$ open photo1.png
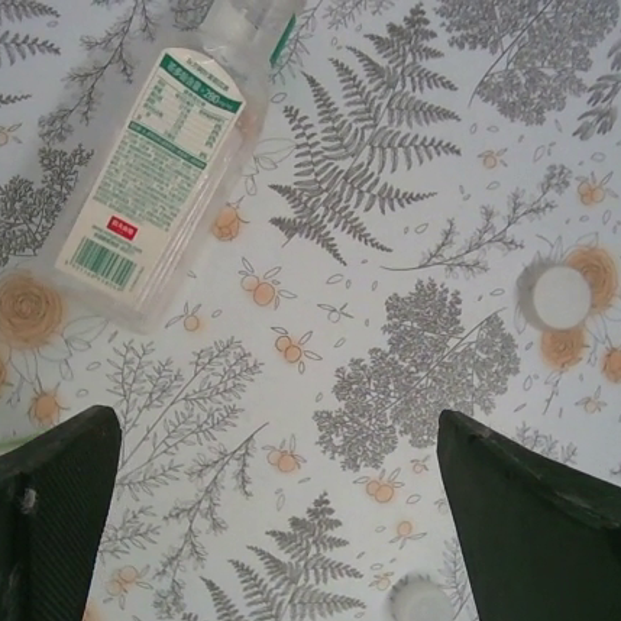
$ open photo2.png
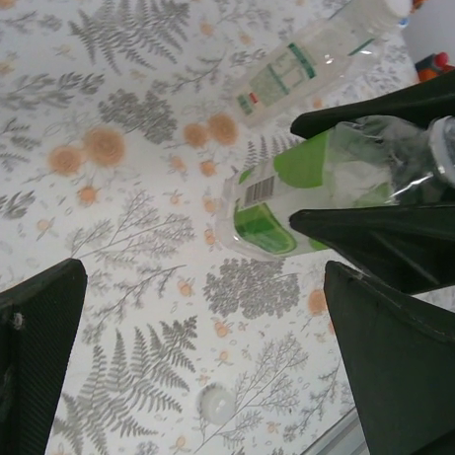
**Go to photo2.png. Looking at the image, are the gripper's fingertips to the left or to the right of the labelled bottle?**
left

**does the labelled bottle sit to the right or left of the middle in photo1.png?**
left

